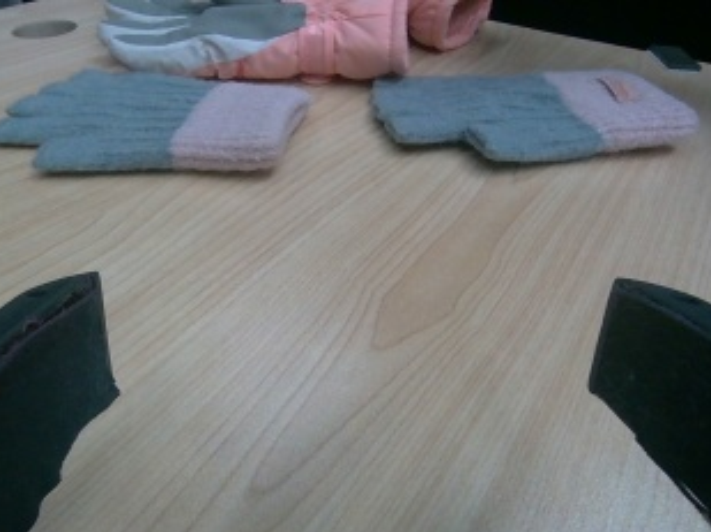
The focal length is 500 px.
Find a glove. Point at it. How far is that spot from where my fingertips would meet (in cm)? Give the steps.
Where the fingertips would meet: at (346, 309), depth ≈ 11.4 cm
Glove: at (578, 114), depth ≈ 26.4 cm
Ahead = object depth − fingertip depth = 26.4 − 11.4 = 15.0 cm
Right of the fingertips ≈ 13.6 cm
Down from the fingertips ≈ -9.4 cm
Distance = √(ahead² + right² + down²) = √(15.0² + 13.6² + (-9.4)²) = 22.3 cm
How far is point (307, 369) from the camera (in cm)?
15.4
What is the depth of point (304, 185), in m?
0.23
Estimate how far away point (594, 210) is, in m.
0.22
